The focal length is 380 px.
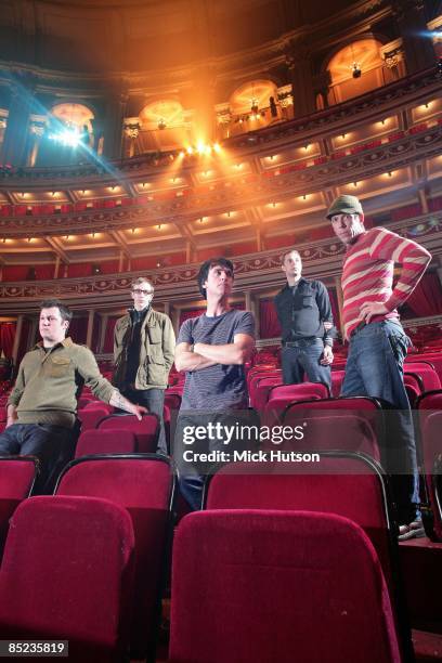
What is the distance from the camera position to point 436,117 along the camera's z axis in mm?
8289

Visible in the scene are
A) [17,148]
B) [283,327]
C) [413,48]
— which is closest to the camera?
[283,327]

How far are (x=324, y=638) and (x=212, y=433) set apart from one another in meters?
0.71

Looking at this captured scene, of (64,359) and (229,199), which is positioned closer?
(64,359)

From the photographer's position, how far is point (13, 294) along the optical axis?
10344 millimetres

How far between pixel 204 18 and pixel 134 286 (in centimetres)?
1306

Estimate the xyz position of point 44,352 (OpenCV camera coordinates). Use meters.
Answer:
(-0.90, 0.11, 1.95)

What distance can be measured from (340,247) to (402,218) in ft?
6.05

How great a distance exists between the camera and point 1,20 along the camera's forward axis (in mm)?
11875

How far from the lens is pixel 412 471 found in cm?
121

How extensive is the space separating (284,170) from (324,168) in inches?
45.3

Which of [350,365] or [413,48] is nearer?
[350,365]

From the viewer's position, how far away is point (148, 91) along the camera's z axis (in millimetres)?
12367

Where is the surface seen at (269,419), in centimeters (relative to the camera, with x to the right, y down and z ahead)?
(25, 45, 196)

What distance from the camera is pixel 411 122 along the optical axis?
8.34 m

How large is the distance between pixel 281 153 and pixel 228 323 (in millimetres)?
9023

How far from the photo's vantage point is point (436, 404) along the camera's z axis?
1440 millimetres

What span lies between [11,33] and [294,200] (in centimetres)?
1067

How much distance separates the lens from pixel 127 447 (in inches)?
71.6

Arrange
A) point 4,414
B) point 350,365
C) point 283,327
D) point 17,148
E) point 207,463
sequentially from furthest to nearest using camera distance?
point 17,148, point 4,414, point 283,327, point 350,365, point 207,463

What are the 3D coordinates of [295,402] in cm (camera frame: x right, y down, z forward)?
(32, 30, 164)

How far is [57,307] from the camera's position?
2016 mm

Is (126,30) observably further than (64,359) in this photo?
Yes
